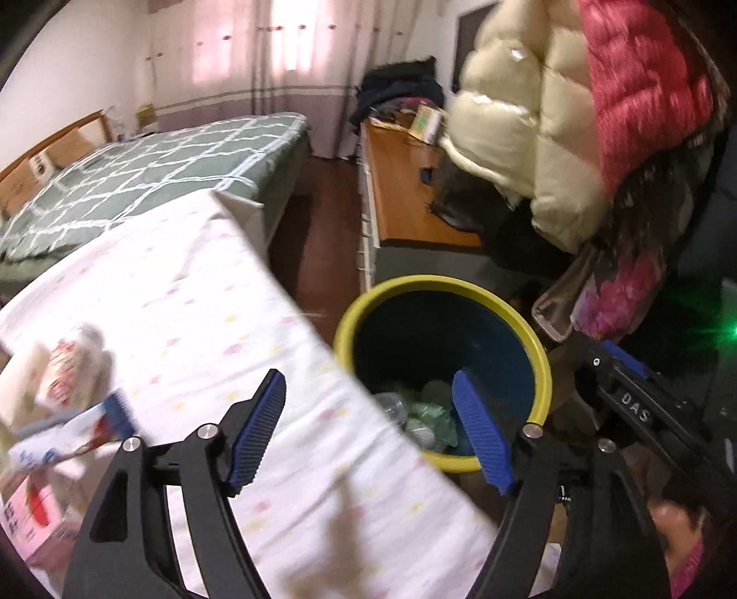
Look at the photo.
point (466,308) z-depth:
35.2 cm
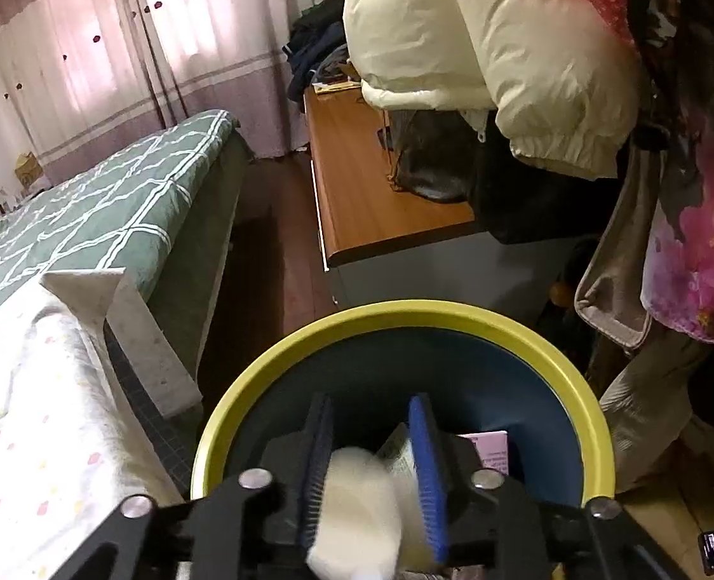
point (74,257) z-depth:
82.3 cm
